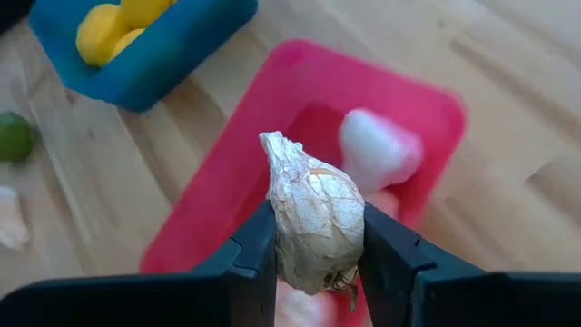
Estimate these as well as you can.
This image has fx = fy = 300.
To bring the green fruit at (16, 131) to the middle of the view, should the image content be dragged left or right?
Right
Would the white garlic bulb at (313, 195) need a longer hook than the green fruit at (16, 131) to pull it in to the camera?
No
To retreat from the blue bin at (188, 32), should a gripper at the image's centre head right or left in the picture?
Right
A person stands opposite the camera, facing it. Is 'reach right from the green fruit at (16, 131)' the right advice for getting the white garlic bulb?
No
Starting at the camera, which would the arm touch after the shorter straight move, the green fruit at (16, 131) or the white garlic bulb?
The white garlic bulb
